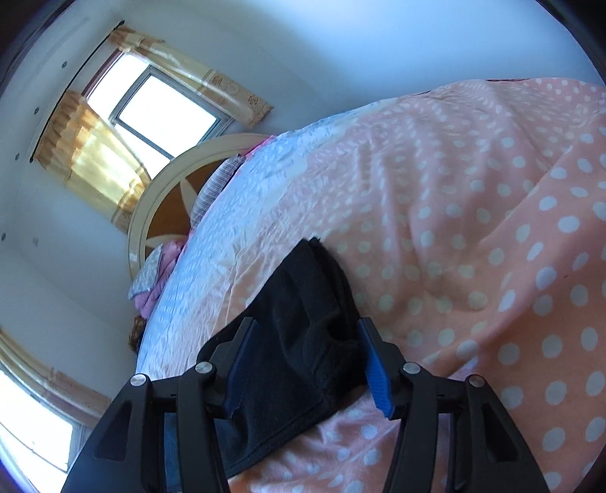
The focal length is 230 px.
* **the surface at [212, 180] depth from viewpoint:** 56.6 in
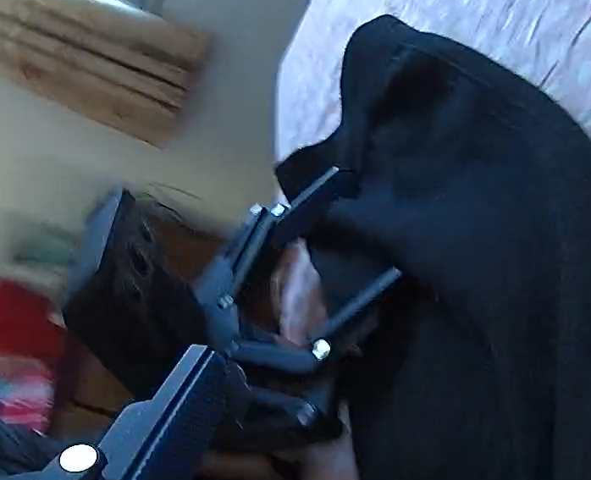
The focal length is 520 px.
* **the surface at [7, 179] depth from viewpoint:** 61.6 in
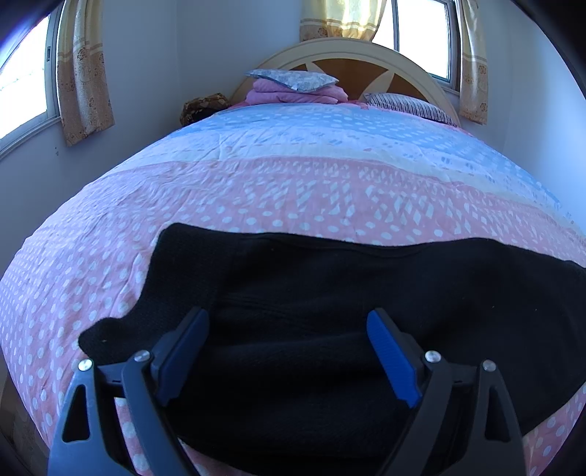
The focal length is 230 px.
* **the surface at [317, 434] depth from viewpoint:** 2.7 in
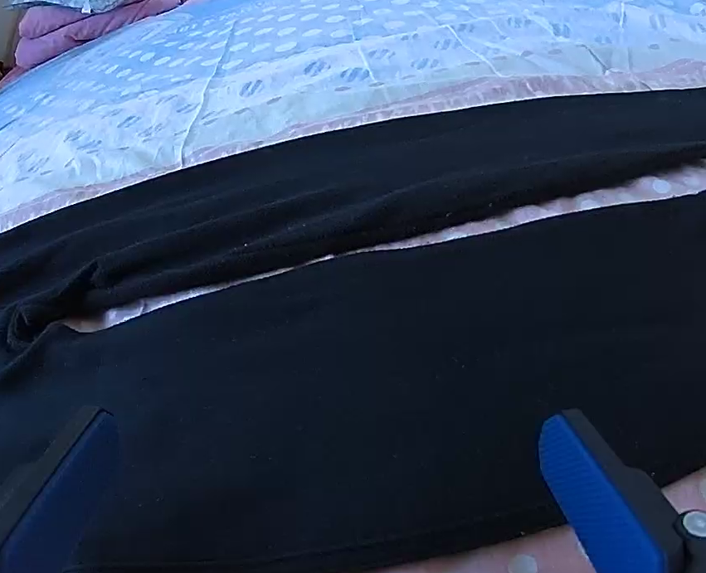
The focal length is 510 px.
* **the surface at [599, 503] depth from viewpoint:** 3.1 in
